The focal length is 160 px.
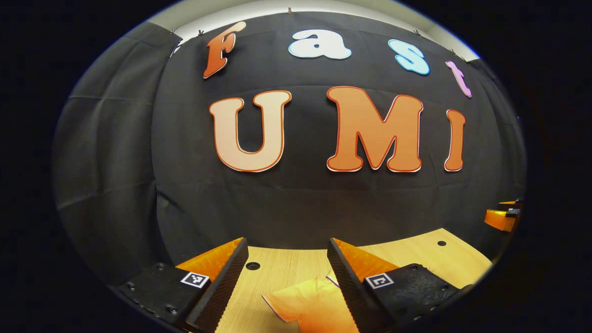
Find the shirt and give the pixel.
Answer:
(313,310)

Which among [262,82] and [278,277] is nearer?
[278,277]

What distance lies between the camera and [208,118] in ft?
1.897

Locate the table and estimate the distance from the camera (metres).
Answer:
[278,269], 0.475 metres

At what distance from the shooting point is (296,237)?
23.62 inches

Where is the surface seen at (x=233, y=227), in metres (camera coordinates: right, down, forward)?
(-0.277, 0.310, 0.626)

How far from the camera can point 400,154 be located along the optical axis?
1.571 feet

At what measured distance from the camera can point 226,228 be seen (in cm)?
63.2

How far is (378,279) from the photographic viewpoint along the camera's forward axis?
0.060 metres

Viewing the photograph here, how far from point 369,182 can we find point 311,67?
0.519m

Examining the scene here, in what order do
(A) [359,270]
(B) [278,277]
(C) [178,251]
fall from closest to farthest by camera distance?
(A) [359,270], (B) [278,277], (C) [178,251]

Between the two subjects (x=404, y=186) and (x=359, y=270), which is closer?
(x=359, y=270)

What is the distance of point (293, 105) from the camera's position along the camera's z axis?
51.0 centimetres

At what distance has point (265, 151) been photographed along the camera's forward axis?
0.548 metres

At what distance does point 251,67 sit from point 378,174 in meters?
0.681

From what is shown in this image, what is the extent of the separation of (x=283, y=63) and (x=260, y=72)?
0.098m

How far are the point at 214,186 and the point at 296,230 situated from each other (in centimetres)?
40.3

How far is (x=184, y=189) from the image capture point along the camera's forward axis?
0.549 metres

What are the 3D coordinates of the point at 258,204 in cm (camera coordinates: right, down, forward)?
(-14.5, 16.7, 59.2)
